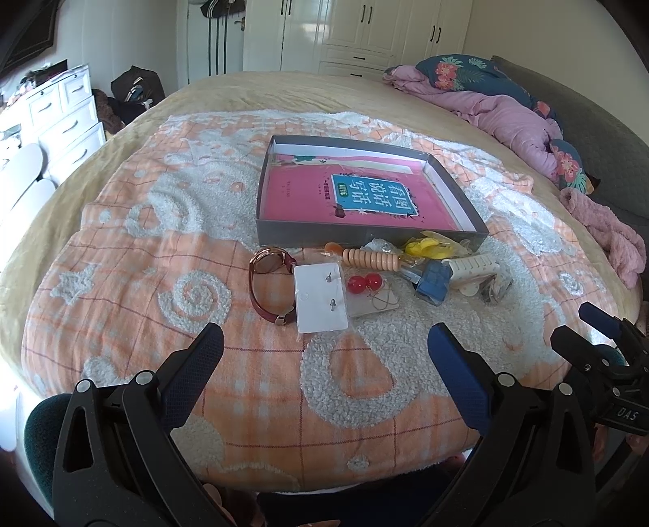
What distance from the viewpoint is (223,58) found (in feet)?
7.125

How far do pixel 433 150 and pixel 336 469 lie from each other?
0.603m

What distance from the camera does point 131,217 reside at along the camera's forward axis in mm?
266

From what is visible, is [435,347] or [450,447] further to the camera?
[450,447]

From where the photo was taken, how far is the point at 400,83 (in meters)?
1.279

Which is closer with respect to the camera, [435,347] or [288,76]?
[435,347]

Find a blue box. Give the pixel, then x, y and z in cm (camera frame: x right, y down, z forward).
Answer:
(433, 282), at (11.1, 2.4, 23.7)

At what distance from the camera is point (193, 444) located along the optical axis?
0.428 ft

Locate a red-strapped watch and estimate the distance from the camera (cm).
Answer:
(268, 284), 23.2 cm

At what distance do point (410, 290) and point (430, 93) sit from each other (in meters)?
1.482

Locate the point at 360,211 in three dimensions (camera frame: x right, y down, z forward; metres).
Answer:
(0.049, -0.063, 0.327)

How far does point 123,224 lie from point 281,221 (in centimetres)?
23.1

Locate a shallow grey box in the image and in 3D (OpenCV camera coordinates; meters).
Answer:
[357, 237], at (0.036, -0.023, 0.270)

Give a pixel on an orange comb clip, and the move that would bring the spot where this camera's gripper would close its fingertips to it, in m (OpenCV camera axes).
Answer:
(373, 258), offset (0.049, -0.035, 0.113)

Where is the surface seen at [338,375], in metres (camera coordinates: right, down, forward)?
(0.011, 0.093, 0.184)

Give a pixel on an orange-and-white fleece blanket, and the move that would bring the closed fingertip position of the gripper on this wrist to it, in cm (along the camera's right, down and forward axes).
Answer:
(162, 243), offset (-19.1, -5.2, 12.1)

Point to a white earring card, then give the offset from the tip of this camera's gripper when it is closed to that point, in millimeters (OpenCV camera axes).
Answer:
(321, 298), offset (-2, -2, 75)

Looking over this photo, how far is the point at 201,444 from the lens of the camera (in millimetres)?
132

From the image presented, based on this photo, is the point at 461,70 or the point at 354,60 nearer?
the point at 461,70

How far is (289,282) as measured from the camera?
9.33 inches

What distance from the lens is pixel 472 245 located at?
30.2 cm

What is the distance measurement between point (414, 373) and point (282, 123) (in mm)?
560

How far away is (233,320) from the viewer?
0.202m
